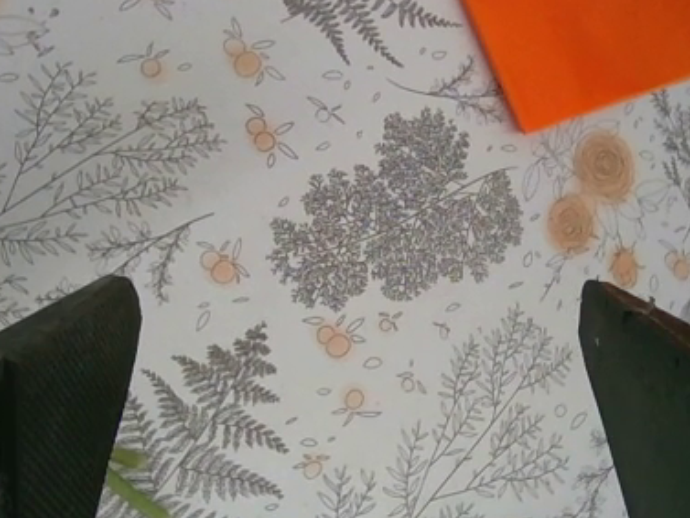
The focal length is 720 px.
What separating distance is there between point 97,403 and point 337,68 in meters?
0.241

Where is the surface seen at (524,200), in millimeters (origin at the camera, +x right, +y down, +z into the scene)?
(91, -30, 362)

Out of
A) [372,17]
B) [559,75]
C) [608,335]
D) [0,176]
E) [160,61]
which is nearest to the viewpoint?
[608,335]

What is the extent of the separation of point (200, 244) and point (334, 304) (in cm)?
6.4

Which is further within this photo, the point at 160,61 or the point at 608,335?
the point at 160,61

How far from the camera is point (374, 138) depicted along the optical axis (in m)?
0.338

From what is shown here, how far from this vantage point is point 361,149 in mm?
335

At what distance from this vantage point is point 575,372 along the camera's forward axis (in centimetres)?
35.9

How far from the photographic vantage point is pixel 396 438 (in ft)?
1.061

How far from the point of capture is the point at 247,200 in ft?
1.031

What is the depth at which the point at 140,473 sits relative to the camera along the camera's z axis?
287 mm

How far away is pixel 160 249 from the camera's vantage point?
0.981ft

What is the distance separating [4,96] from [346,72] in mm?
150

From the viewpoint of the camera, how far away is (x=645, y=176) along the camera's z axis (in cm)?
39.1

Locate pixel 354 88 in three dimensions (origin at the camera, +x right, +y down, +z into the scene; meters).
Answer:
(0.004, -0.081, 0.338)

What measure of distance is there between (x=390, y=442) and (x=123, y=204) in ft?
0.507

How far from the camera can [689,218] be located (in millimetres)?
397

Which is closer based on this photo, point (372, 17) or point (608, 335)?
point (608, 335)

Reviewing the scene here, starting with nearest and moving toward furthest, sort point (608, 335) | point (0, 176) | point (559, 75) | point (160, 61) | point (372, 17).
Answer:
point (608, 335) < point (0, 176) < point (160, 61) < point (372, 17) < point (559, 75)

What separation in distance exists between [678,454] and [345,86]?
26.2 cm

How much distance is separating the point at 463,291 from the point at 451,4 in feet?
0.488

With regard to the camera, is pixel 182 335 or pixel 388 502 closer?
pixel 182 335

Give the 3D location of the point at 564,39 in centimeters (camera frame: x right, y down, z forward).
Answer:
(12.0, -12.0, 38.2)
